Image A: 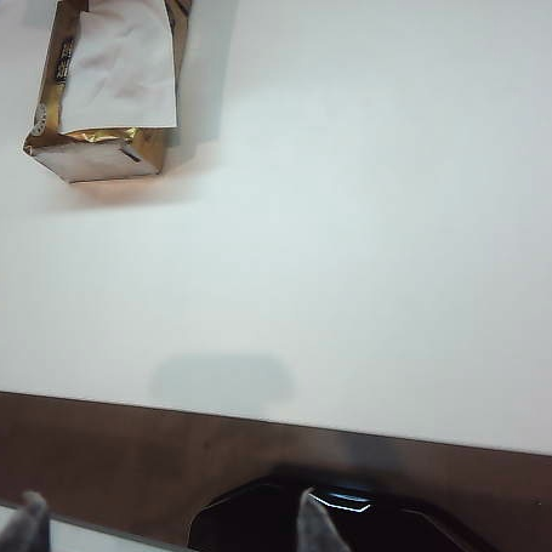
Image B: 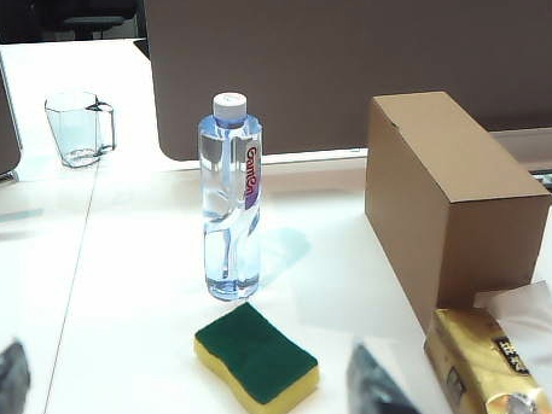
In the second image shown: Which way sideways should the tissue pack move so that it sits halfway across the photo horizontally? left
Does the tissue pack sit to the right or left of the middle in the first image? left
